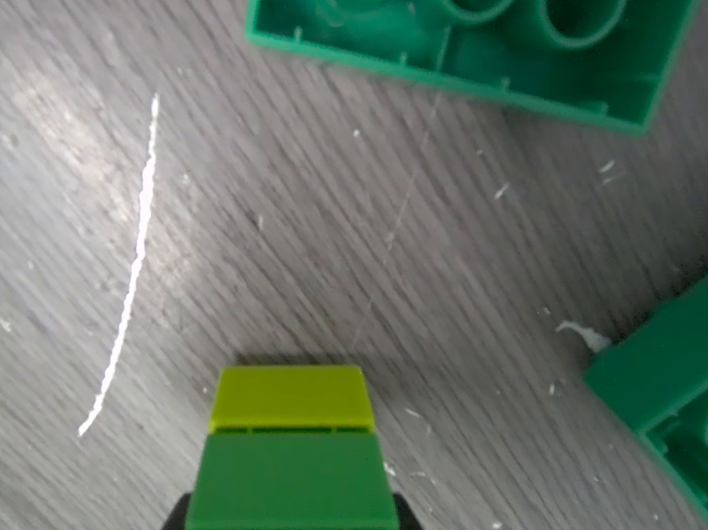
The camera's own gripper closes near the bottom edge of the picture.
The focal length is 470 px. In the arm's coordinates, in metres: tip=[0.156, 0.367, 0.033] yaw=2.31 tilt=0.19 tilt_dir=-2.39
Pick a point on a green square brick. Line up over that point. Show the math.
Green square brick: at (294, 521)
Going straight down, the gripper lands at: (305, 517)
Error right in the picture ≈ -0.002 m
Error up in the picture ≈ 0.018 m
Picture right, in the arm's axes = (cos(yaw), sin(yaw)) = (cos(2.31), sin(2.31)) = (-0.674, 0.739)
Picture up, in the arm's axes = (-sin(yaw), cos(yaw)) = (-0.739, -0.674)
Move = error right × picture right + error up × picture up = -0.002 × (-0.674, 0.739) + 0.018 × (-0.739, -0.674) = (-0.012, -0.014) m
Target = tip + move = (0.156, 0.367) + (-0.012, -0.014) = (0.144, 0.353) m
Length of the move = √((-0.012)² + (-0.014)²) = 0.018 m
Already lined up (within 0.02 m)? 0.018 < 0.02, so yes
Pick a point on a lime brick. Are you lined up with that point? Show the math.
Lime brick: at (291, 399)
Going straight down, the gripper lands at: (305, 517)
Error right in the picture ≈ -0.003 m
Error up in the picture ≈ 0.022 m
Picture right, in the arm's axes = (cos(yaw), sin(yaw)) = (cos(2.31), sin(2.31)) = (-0.674, 0.739)
Picture up, in the arm's axes = (-sin(yaw), cos(yaw)) = (-0.739, -0.674)
Move = error right × picture right + error up × picture up = -0.003 × (-0.674, 0.739) + 0.022 × (-0.739, -0.674) = (-0.014, -0.017) m
Target = tip + move = (0.156, 0.367) + (-0.014, -0.017) = (0.142, 0.350) m
Length of the move = √((-0.014)² + (-0.017)²) = 0.022 m
Lined up (within 0.02 m)? 0.022 ≥ 0.02, so no
